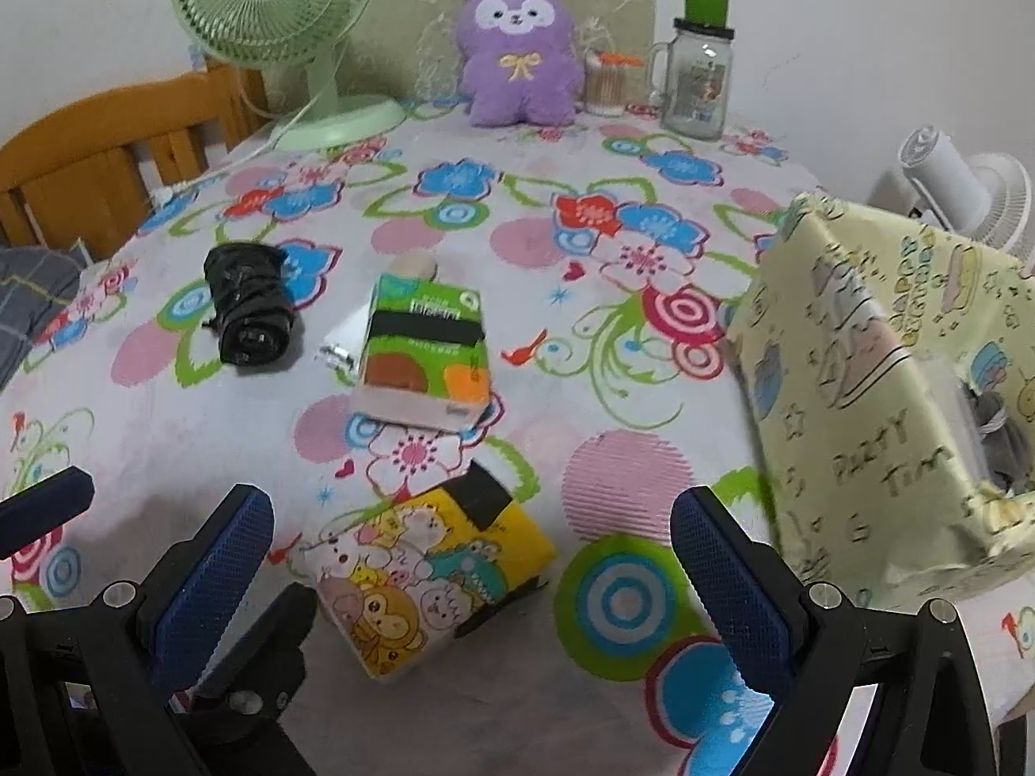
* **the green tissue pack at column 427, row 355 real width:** 0.056 m
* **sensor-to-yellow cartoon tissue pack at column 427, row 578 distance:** 0.143 m
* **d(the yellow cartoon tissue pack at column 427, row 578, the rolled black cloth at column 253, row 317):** 0.161 m
